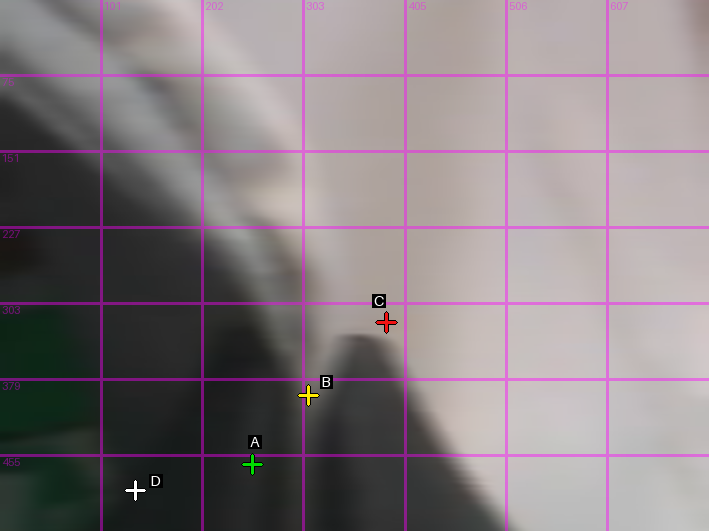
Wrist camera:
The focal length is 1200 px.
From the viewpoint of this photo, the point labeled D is 3.5 inches away.
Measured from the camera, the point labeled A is 3.7 inches away.
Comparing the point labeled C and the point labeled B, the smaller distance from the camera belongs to the point labeled B.
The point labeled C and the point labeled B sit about 5.7 inches from each other.
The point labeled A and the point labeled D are 0.4 inches apart.
